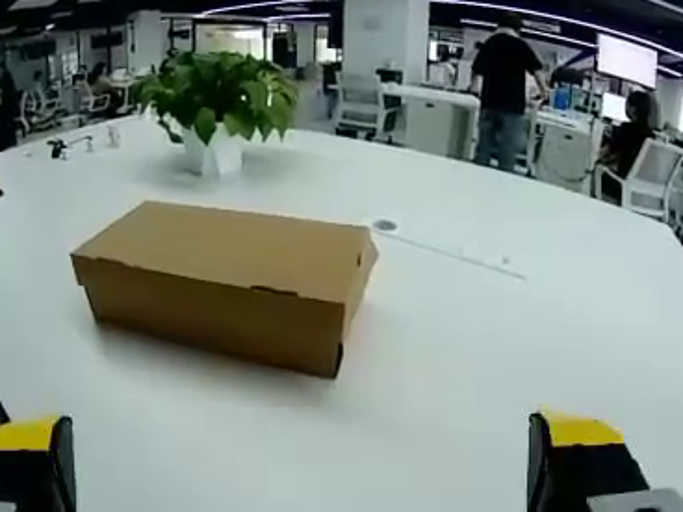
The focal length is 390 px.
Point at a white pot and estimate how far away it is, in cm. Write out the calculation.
Location: (219, 158)
Opposite edges: (185, 156), (242, 148)
Apparent size = √((242 - 185)² + (156 - 148)²) = 58 px
Real size ≈ 14.1 cm
Depth = focal length × real size / apparent size = 390 × 14.1 / 58 = 94.8 cm
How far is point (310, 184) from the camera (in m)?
0.85
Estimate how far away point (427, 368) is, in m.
0.37
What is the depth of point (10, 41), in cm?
448.8
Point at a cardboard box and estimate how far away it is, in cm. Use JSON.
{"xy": [249, 284], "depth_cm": 33.3}
